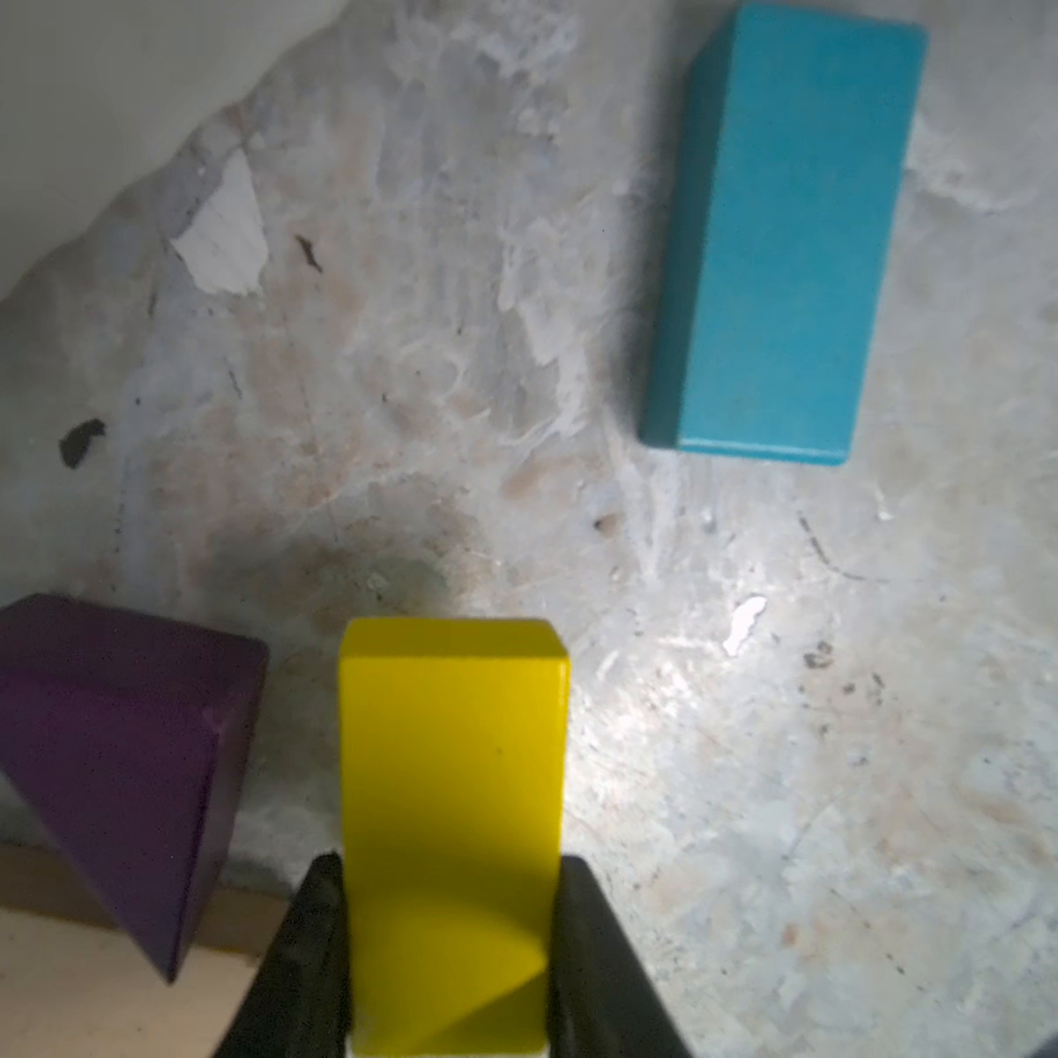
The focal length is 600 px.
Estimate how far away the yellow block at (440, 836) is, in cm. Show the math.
True span ~ 2.8 cm
Endpoints: (345, 836), (559, 836)
Span in pixels = 559 - 345 = 214 px
Depth = focal length * true span / span in pixels = 600 * 2.8 / 214 = 7.9 cm
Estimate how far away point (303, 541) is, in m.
0.11
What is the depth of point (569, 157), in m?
0.10
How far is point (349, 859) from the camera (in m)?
0.08
